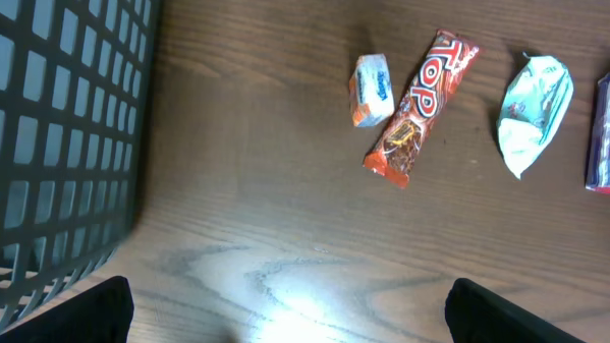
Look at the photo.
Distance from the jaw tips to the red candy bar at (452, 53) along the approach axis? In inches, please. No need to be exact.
Approx. 12 in

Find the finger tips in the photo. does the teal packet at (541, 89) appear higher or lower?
Higher

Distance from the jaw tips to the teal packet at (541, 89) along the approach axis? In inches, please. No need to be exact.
Approx. 10 in

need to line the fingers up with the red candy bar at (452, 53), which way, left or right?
Right

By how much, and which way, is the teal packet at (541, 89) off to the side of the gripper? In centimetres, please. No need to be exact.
Right: 25 cm

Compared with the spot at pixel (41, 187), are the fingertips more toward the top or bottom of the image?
Bottom

